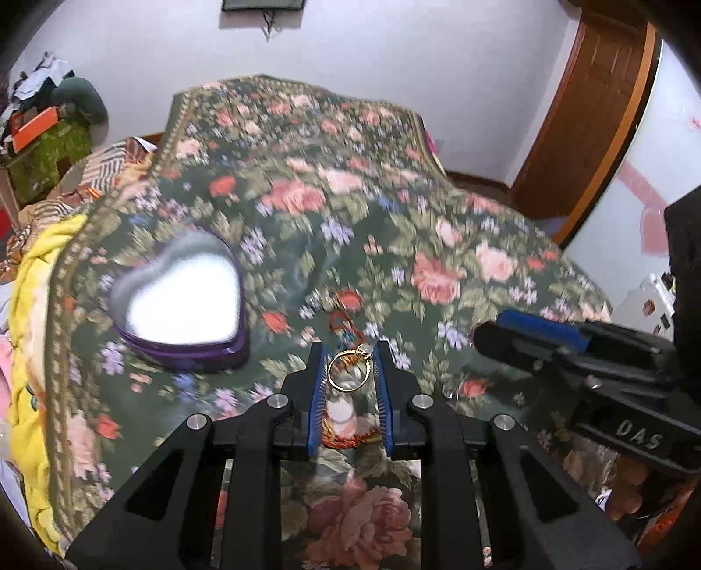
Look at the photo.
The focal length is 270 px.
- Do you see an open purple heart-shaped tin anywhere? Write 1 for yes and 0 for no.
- 1
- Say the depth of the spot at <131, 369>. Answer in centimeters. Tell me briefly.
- 12.1 centimetres.
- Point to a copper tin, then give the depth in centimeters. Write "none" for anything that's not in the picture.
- none
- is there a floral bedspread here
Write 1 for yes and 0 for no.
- 1
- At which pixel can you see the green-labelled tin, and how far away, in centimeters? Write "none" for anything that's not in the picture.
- none
